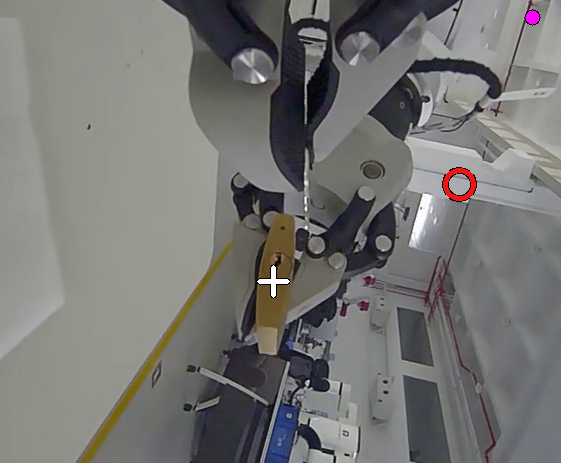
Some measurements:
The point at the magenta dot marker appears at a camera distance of 4.90 m.
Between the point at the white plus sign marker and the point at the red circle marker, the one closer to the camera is the point at the white plus sign marker.
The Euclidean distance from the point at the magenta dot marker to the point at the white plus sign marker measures 6.51 m.
